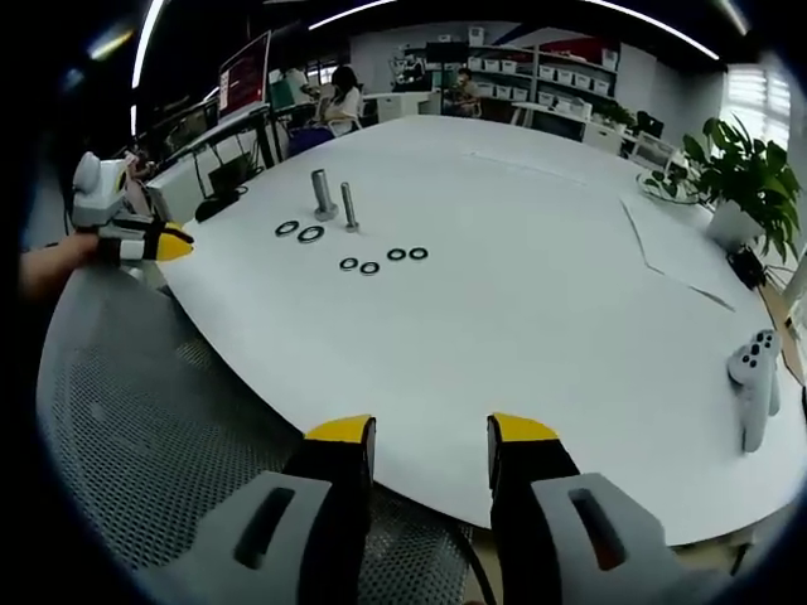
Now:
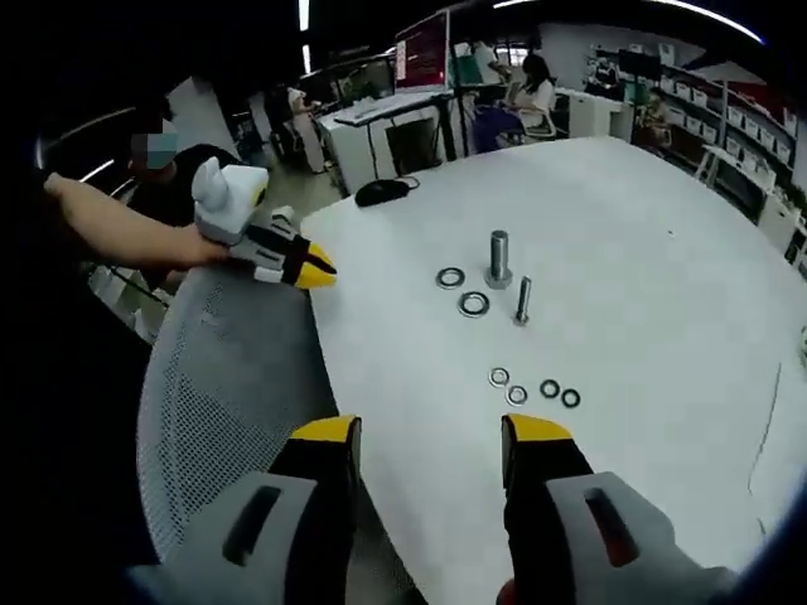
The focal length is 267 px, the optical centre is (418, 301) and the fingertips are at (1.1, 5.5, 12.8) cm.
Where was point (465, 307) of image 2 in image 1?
[303, 238]
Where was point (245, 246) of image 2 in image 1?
[111, 228]
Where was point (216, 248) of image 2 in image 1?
[89, 239]
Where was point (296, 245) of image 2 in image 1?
[154, 225]
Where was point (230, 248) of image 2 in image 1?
[99, 230]
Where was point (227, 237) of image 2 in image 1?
[98, 217]
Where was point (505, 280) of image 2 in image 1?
[332, 210]
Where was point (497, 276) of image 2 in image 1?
[325, 210]
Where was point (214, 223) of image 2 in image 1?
[88, 206]
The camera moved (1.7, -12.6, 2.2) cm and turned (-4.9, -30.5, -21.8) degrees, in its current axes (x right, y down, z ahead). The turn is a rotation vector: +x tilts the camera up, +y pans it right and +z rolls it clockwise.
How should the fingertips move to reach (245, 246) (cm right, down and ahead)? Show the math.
Same point in image 1: (111, 228)
Lens distortion: too large to triangulate
Depth ≈ 22.5 cm
Right of the camera ≈ -17.5 cm
Down from the camera ≈ -5.5 cm
From the fingertips = (right, down, depth) − fingertips = (-17.5, -5.5, 22.5) − (1.1, 5.5, 12.8) = (-18.6, -11.0, 9.7) cm
Between the fingers? no
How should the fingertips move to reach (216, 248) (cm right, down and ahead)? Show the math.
Same point in image 1: (89, 239)
Lens distortion: too large to triangulate
Depth ≈ 21.7 cm
Right of the camera ≈ -21.2 cm
Down from the camera ≈ -5.5 cm
From the fingertips = (right, down, depth) − fingertips = (-21.2, -5.5, 21.7) − (1.1, 5.5, 12.8) = (-22.3, -11.0, 8.9) cm
Between the fingers? no
